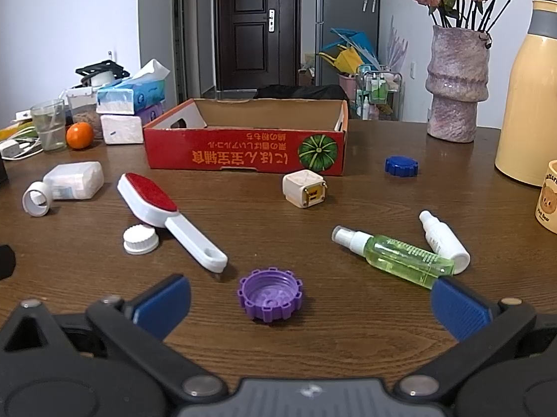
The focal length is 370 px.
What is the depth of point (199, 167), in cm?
58.2
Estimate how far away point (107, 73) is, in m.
0.72
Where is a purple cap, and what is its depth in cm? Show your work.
Pixel: (270, 295)
Opposite edges: (238, 298), (303, 292)
Span in pixels = √((303 − 238)² + (298 − 292)²) = 65 px
True span ≈ 5.5 cm
Distance from the camera = focal length × true span / span in pixels = 370 × 5.5 / 65 = 31.3 cm
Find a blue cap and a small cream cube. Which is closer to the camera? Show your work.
Blue cap: pixel (401, 166), depth ≈ 57.5 cm
Small cream cube: pixel (305, 189), depth ≈ 46.6 cm
Comparison: 46.6 < 57.5
Answer: small cream cube
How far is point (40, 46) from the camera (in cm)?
252.4
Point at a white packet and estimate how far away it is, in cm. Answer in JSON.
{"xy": [75, 180], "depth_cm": 46.9}
